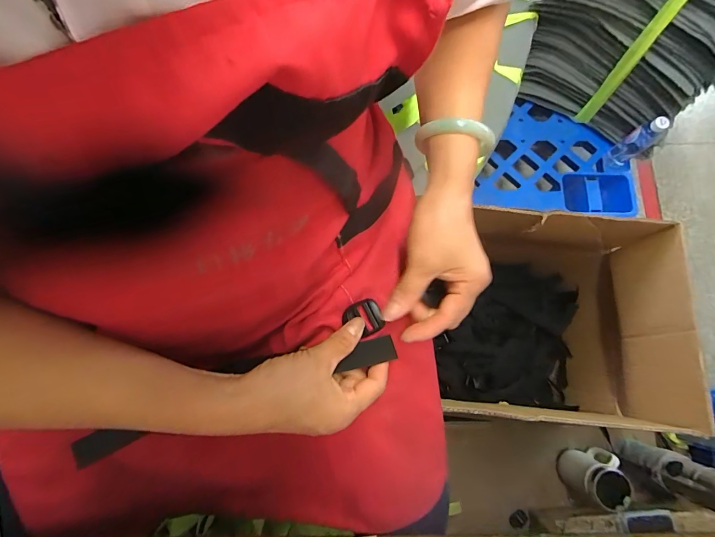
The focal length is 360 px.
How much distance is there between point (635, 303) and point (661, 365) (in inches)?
4.78

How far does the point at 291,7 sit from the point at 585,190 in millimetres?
1118

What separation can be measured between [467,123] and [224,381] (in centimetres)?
28.6

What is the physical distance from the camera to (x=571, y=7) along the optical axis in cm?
84.5

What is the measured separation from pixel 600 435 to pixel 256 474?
2.605ft

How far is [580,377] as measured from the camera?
838 mm

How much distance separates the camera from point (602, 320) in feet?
2.572

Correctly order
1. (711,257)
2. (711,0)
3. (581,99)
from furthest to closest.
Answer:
(711,257) → (581,99) → (711,0)

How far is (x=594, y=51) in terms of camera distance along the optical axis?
2.892 ft

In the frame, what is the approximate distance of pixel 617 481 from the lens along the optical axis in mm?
692

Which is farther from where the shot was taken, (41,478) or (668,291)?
(668,291)

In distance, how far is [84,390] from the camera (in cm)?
24.6

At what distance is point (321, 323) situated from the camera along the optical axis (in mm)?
325

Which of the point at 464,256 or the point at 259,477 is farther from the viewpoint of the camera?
the point at 259,477

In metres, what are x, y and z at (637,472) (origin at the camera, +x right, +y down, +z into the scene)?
(0.653, 0.476, 0.833)

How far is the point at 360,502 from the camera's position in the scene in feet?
1.169

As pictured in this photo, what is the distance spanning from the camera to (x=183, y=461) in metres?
0.371

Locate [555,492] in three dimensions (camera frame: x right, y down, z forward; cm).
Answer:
(43.9, 49.5, 79.2)

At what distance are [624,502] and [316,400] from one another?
2.449 ft

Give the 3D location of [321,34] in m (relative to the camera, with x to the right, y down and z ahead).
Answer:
(-0.015, -0.097, 0.148)

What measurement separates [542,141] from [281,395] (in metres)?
1.118

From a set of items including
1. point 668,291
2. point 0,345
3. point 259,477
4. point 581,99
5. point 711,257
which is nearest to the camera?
point 0,345

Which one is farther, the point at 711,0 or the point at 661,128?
the point at 661,128
